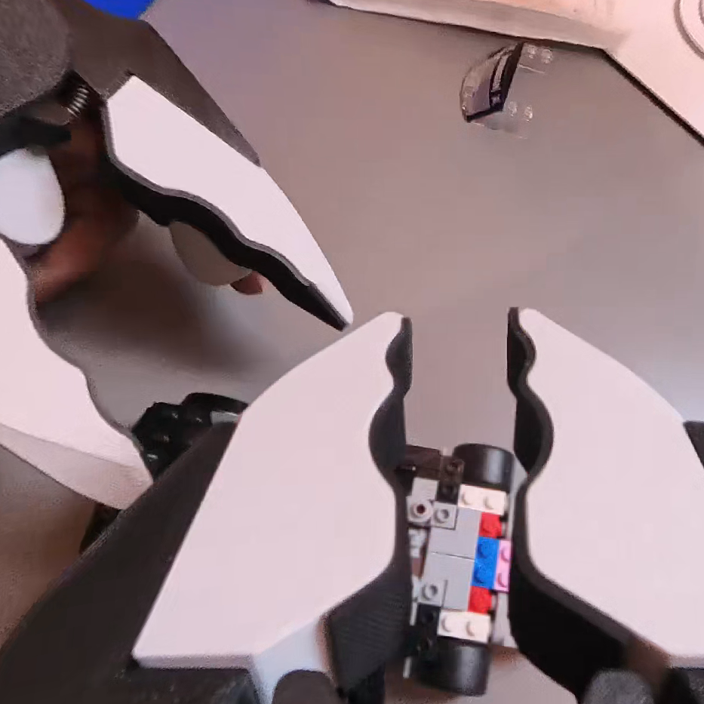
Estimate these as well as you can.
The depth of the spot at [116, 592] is 3 inches.
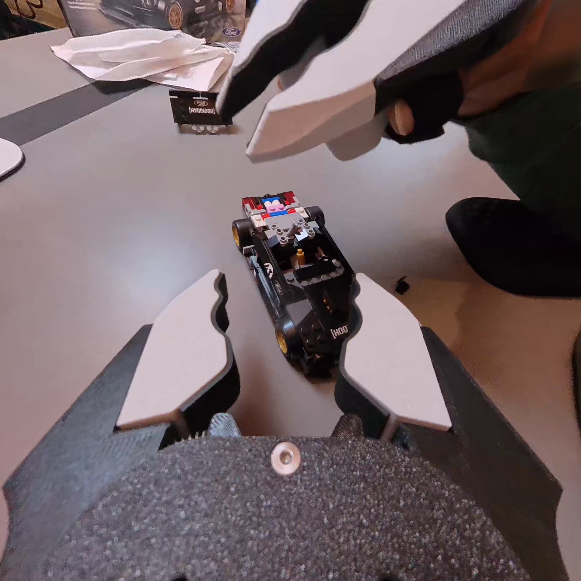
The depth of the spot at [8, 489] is 4 inches.
